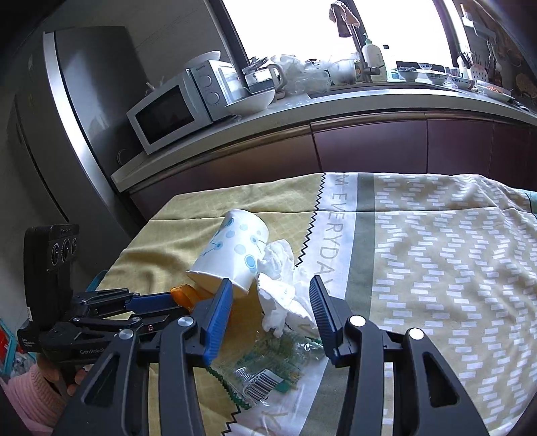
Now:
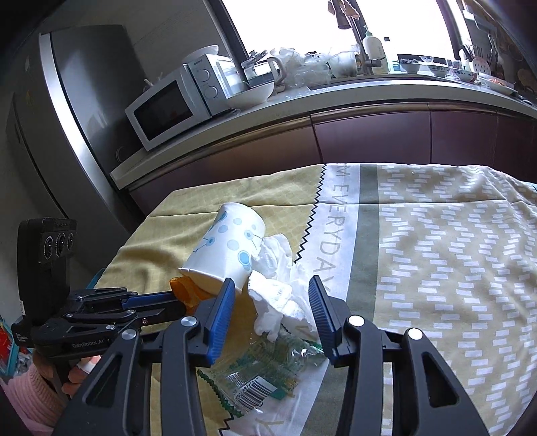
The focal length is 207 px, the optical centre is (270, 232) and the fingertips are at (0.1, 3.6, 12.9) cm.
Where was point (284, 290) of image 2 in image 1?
[288, 290]
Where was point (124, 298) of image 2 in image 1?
[127, 299]
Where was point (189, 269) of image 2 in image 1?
[198, 271]
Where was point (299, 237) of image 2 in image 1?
[300, 242]
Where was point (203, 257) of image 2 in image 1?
[211, 261]
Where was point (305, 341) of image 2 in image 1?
[308, 337]
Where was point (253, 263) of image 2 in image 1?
[259, 266]
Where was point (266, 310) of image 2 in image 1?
[273, 307]
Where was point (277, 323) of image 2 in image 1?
[282, 321]
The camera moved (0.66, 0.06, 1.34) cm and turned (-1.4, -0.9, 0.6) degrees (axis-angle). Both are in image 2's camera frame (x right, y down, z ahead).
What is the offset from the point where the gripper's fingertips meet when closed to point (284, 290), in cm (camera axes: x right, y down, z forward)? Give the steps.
In image 1: (288, 290)
Lens distortion: small
Corrected for the turn = (288, 290) rotated by (1.4, 0.9, -0.6) degrees = (292, 284)
Disparity in x = 292 - 284 = 8 px, too small to triangulate
Depth by eye ≈ 12.7 cm
Right of the camera = (x - centre x) * depth / focal length = (284 - 270) * 12.7 / 207 = 0.9 cm
Down from the camera = (y - centre y) * depth / focal length = (290 - 232) * 12.7 / 207 = 3.6 cm
From the fingertips = (right, down, depth) - fingertips = (0.9, 3.6, 12.7) - (0.1, 3.6, 12.9) = (0.8, 0.0, -0.2) cm
Between the fingers? yes
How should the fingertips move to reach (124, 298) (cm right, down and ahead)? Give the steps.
In image 1: (127, 299)
Lens distortion: too large to triangulate
Depth by eye ≈ 15.3 cm
Right of the camera ≈ -13.8 cm
Down from the camera ≈ 6.3 cm
From the fingertips = (right, down, depth) - fingertips = (-13.8, 6.3, 15.3) - (0.1, 3.6, 12.9) = (-13.9, 2.7, 2.4) cm
Between the fingers? no
